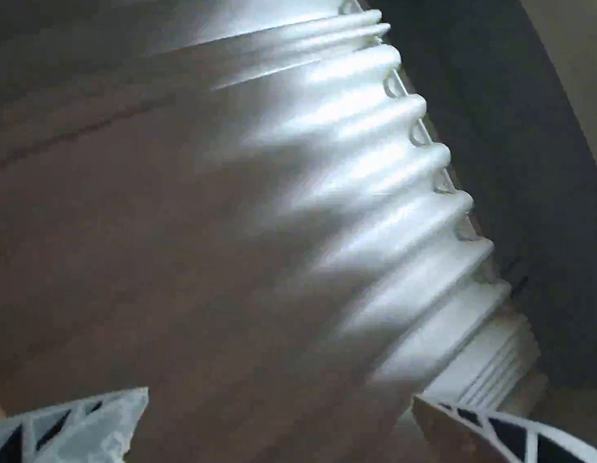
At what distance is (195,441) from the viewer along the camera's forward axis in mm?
1001

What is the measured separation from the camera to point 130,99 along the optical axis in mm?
1127

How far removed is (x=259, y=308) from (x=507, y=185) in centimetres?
166.3

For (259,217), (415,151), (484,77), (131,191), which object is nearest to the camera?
(131,191)

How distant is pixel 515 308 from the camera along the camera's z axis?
5.877ft

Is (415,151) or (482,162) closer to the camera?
(415,151)

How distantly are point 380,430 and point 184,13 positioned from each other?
1.554 metres

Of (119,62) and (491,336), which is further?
(491,336)

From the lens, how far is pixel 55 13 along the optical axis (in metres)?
1.067

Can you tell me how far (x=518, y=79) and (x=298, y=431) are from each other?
1.993 meters

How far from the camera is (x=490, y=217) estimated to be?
2.037m

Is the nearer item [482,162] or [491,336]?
[491,336]

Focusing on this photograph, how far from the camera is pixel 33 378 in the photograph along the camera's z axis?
0.865 m

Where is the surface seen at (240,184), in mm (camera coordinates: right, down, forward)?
(-185, -154, 1282)

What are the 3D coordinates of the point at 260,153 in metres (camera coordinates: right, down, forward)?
(-0.124, -0.263, 1.338)

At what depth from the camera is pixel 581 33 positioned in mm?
884

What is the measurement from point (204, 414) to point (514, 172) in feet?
6.537

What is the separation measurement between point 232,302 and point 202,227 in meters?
0.245

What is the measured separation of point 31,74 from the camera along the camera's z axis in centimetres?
100.0

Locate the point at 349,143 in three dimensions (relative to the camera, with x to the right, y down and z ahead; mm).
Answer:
(194, -336, 1541)

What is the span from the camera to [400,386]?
1.406 meters

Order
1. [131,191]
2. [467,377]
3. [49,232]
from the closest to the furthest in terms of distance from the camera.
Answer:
1. [49,232]
2. [131,191]
3. [467,377]

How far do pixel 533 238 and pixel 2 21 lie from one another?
245.4cm
